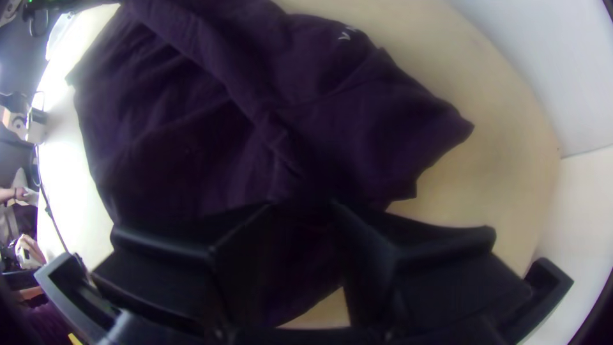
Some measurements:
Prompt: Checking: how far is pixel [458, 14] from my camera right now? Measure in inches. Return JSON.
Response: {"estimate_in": 9.4}

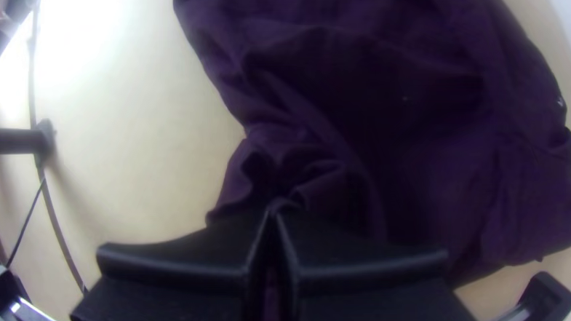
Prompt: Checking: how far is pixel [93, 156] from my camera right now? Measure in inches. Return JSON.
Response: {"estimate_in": 7.2}

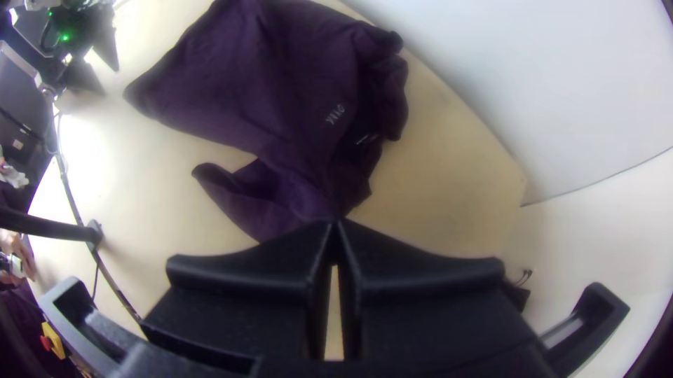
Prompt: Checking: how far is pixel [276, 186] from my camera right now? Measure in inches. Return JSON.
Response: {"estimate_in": 13.0}

